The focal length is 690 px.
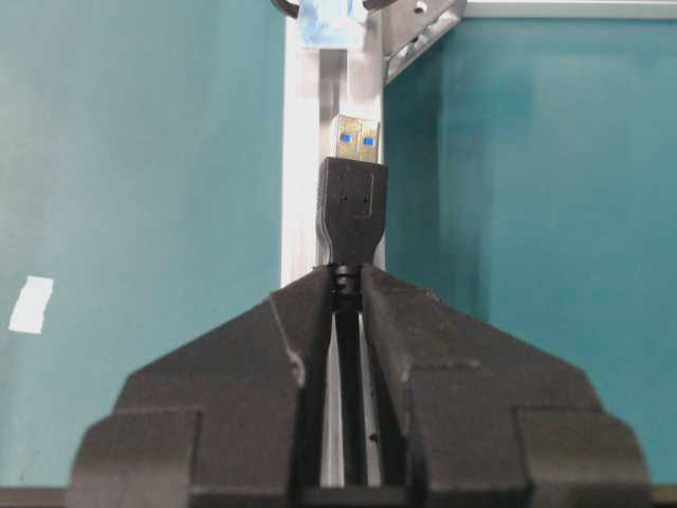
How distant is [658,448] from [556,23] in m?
0.143

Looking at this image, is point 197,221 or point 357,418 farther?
point 197,221

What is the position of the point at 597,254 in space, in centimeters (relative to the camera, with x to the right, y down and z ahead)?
(8.3, -0.3, 21.8)

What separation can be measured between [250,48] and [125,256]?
0.082m

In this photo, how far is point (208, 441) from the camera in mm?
70

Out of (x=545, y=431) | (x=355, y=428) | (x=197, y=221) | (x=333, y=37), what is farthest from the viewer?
(x=197, y=221)

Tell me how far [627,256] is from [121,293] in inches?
6.31

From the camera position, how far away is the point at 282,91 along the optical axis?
230mm

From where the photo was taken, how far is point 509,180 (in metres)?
0.224

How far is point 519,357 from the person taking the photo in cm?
8.9

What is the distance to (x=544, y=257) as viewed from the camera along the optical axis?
21.8 cm

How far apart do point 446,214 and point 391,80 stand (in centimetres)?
4.9

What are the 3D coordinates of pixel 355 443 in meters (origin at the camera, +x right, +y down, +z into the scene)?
(0.005, 0.041, 0.155)

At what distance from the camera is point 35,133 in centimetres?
22.7

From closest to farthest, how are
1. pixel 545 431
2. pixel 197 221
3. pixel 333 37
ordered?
pixel 545 431
pixel 333 37
pixel 197 221

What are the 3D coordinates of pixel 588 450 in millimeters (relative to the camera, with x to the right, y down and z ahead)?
(26, 19, 70)

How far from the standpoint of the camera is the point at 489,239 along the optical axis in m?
0.220

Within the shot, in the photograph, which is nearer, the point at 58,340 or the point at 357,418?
the point at 357,418

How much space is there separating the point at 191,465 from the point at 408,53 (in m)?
0.183

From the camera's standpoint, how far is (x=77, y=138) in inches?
8.93

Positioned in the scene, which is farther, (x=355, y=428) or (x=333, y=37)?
(x=333, y=37)

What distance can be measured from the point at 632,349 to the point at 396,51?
117mm

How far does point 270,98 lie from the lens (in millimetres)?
230
